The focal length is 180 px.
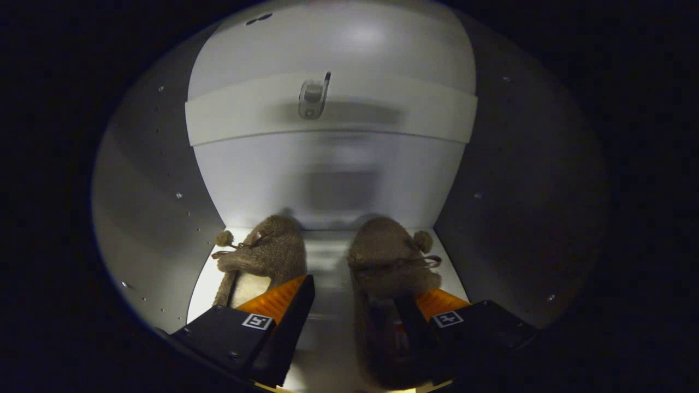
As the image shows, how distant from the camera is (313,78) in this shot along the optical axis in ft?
0.39

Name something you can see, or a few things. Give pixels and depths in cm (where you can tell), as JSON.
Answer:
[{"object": "small metal clip", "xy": [313, 96], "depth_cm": 13.1}, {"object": "shoe cabinet", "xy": [148, 180]}]

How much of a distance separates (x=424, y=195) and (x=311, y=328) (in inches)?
8.63

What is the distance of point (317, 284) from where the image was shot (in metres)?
0.17

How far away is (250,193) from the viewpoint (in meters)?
0.20

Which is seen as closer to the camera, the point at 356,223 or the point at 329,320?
the point at 329,320

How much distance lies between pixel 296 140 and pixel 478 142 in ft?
0.63

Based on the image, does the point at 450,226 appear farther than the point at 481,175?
Yes

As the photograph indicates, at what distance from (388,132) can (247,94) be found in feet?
0.49

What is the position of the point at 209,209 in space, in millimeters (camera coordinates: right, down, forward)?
(-207, 9, 196)

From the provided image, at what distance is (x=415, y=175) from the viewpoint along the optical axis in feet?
0.65

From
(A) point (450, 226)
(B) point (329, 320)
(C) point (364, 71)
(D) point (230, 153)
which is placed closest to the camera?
(C) point (364, 71)

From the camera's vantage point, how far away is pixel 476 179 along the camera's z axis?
0.532ft

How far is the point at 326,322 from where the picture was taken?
133 mm

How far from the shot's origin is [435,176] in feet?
0.66

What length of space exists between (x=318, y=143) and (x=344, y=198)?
8.3 cm

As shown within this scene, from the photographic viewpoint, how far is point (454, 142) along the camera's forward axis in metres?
0.17

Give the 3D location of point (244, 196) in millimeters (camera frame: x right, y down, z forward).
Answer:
(-144, -11, 204)
